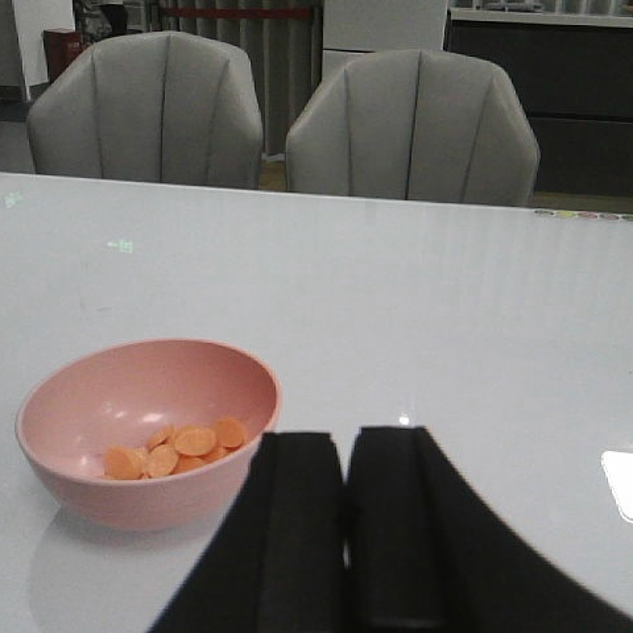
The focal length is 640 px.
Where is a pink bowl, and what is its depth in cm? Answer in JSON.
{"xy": [129, 389], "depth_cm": 39.1}
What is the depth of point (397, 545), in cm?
8.8
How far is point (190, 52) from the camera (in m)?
1.300
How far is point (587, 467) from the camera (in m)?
0.396
